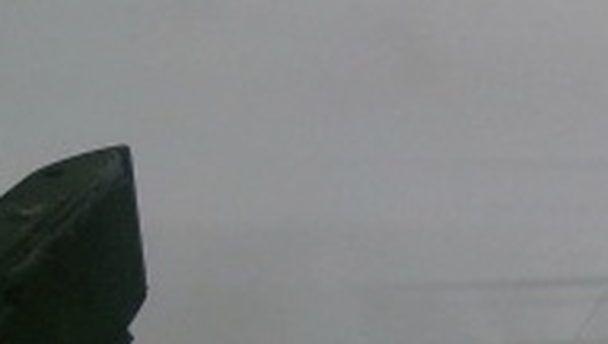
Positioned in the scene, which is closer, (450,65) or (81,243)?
(81,243)

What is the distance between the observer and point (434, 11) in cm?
34.5

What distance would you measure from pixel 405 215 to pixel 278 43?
10.8 cm

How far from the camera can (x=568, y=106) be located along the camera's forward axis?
11.96 inches

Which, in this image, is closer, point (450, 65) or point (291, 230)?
point (291, 230)

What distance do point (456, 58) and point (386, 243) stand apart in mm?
119

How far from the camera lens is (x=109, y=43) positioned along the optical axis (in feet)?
0.992

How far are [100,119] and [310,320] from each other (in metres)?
0.115

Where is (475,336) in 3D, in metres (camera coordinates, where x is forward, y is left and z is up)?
(0.219, -0.056, -0.053)

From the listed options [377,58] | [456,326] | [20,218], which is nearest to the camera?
[20,218]

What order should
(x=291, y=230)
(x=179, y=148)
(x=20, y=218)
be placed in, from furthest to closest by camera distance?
(x=179, y=148)
(x=291, y=230)
(x=20, y=218)

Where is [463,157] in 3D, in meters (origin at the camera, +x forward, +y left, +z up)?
(0.275, -0.065, 0.006)

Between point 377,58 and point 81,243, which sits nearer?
point 81,243

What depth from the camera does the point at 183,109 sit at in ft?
0.916

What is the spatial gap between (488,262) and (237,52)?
0.143 m

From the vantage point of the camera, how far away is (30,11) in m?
0.313

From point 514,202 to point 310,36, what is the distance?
0.403 feet

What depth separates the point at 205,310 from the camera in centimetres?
21.9

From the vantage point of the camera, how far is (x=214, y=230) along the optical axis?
0.787 feet

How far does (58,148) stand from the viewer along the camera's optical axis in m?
0.260

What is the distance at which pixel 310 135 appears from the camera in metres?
0.275

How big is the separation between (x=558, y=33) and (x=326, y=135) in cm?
15.0

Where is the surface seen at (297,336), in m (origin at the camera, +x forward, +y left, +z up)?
(0.215, 0.001, -0.050)
